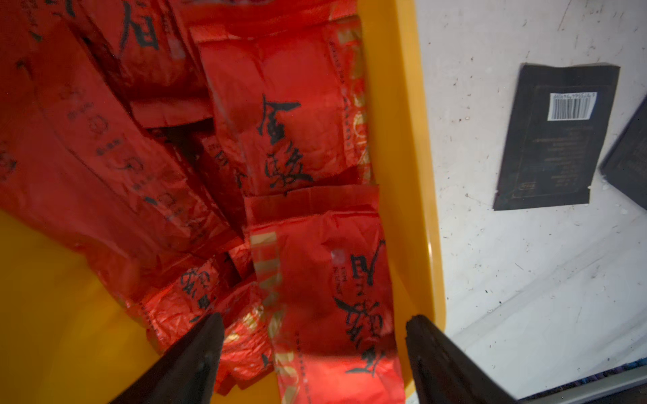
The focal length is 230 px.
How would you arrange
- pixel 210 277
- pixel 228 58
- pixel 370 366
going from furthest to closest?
pixel 210 277 → pixel 370 366 → pixel 228 58

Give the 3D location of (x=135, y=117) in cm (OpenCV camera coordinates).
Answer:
(-6.8, -2.9, 8.5)

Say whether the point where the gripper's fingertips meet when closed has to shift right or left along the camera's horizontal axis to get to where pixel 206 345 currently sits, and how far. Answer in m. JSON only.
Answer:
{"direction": "left", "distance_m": 0.039}

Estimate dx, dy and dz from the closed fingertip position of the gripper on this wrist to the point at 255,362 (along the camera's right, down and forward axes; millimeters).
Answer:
(-32, 28, 21)

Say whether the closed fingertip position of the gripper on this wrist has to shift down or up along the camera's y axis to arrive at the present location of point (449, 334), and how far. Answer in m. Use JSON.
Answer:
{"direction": "down", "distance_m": 0.057}

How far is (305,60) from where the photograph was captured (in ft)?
0.24

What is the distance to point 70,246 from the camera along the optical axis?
0.286 ft

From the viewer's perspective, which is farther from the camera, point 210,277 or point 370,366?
point 210,277

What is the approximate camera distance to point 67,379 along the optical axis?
8.9 centimetres

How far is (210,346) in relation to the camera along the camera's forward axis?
8.1cm

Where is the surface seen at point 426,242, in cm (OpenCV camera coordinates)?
(4.1, 1.5, 8.5)

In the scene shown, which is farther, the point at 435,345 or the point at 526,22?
the point at 526,22

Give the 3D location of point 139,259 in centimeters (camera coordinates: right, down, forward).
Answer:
(-7.0, 2.2, 9.0)

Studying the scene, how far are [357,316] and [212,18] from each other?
0.355 feet

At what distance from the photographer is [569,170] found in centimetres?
16.3

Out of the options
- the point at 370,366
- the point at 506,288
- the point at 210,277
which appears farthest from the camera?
the point at 506,288

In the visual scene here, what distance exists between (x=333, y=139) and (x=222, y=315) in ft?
0.29

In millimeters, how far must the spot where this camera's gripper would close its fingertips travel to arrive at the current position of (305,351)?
9

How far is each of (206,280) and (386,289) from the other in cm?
8.9

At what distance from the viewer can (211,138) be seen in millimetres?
100

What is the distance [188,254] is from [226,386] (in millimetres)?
79

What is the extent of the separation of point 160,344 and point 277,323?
7.6 centimetres

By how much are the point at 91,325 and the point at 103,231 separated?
5.1 cm

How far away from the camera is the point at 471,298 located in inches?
7.29

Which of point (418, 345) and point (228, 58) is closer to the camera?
point (228, 58)

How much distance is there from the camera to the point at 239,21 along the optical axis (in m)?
0.07

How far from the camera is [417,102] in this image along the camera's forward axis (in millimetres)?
69
